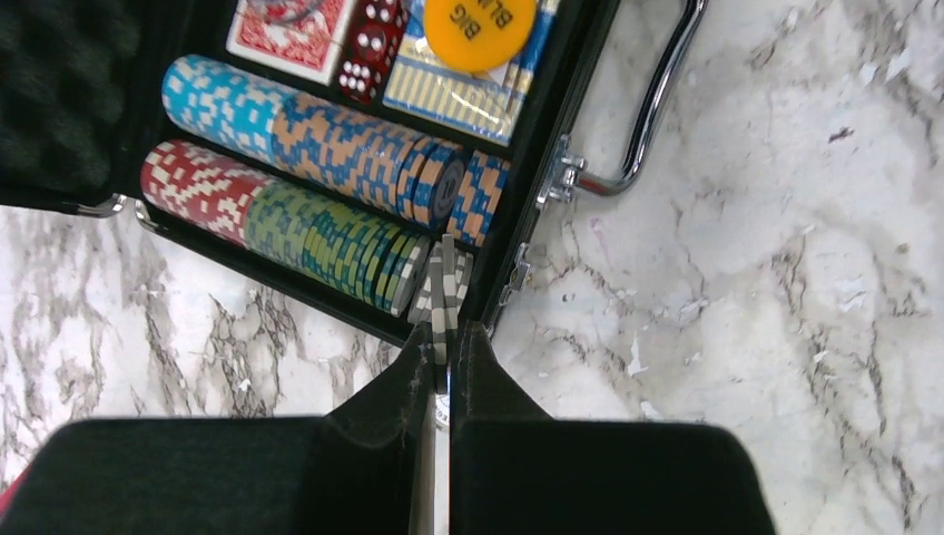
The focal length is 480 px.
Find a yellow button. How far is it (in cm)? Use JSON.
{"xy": [477, 28], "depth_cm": 20.0}
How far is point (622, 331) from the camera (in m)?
0.228
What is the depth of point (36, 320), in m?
0.333
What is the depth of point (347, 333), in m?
0.267
